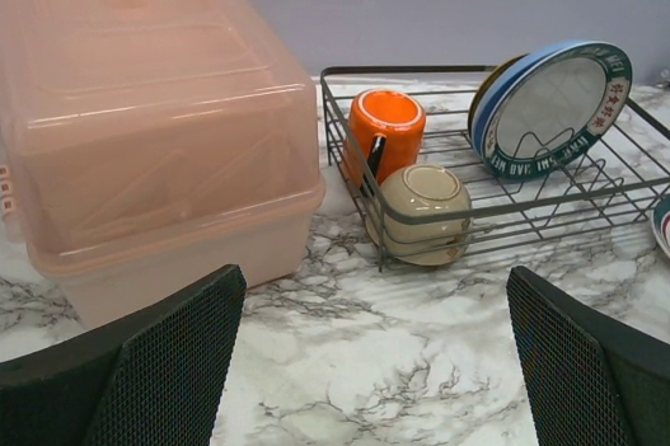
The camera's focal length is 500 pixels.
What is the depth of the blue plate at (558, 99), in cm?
57.1
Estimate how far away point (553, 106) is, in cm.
59.7
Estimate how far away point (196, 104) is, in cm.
32.2
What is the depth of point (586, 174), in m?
0.713
